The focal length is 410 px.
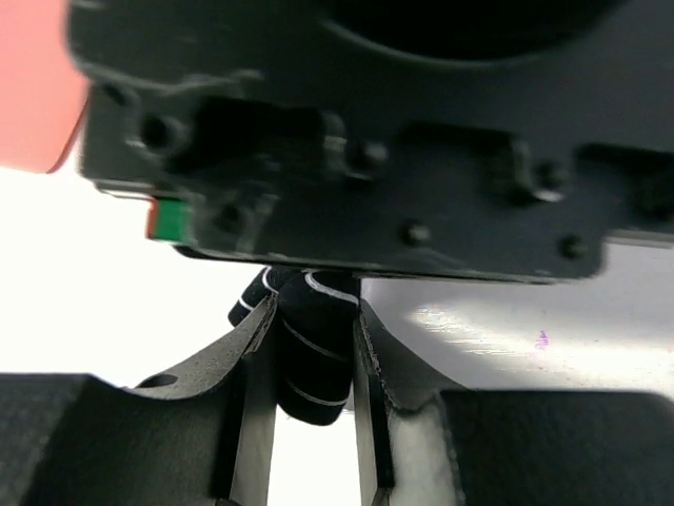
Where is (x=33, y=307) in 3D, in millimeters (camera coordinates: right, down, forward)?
(-201, 34, 271)

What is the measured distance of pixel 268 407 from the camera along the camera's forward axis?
10.2cm

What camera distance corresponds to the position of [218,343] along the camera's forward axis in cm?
9.8

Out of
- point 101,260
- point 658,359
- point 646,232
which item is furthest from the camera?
point 101,260

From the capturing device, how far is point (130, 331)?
0.219 meters

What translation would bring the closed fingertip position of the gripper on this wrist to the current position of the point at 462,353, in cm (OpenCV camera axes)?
(4.8, 1.5, -1.4)

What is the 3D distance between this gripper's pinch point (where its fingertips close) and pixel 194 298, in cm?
7.9

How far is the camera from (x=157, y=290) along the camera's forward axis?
21.3 cm

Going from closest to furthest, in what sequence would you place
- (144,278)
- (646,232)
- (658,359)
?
(646,232)
(658,359)
(144,278)

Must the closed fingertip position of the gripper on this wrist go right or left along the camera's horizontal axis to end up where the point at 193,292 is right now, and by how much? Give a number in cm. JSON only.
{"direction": "left", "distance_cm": 6.3}

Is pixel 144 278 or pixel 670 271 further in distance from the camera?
pixel 144 278

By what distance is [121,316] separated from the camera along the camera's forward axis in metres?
0.224

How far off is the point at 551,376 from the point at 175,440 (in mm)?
111

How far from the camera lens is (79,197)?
0.850 feet

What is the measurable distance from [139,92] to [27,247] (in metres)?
0.308

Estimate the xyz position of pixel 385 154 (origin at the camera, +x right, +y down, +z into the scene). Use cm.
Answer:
(0.6, -1.2, 4.7)

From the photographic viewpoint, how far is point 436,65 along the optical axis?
0.150 feet

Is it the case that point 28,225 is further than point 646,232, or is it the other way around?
point 28,225

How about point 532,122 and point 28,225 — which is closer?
point 532,122

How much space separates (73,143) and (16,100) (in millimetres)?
42

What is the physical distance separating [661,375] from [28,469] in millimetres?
137

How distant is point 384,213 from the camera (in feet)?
0.164

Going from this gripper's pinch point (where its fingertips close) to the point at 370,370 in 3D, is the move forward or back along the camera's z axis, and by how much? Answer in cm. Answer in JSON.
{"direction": "back", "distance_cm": 6.7}

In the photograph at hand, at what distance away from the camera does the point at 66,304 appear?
0.252 metres

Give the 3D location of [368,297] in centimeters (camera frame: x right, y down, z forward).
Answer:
(1.2, 1.6, 15.4)

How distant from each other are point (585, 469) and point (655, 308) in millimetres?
109
